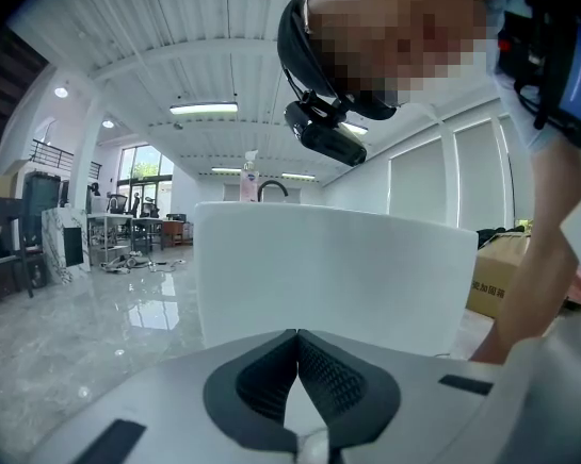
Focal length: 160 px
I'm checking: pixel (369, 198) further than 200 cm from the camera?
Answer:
Yes.
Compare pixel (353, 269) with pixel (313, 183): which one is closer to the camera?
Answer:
Pixel (353, 269).
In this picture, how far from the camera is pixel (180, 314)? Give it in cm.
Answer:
Around 84 cm.
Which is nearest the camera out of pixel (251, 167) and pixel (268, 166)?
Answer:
Pixel (251, 167).
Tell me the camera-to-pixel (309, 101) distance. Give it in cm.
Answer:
Around 25 cm.
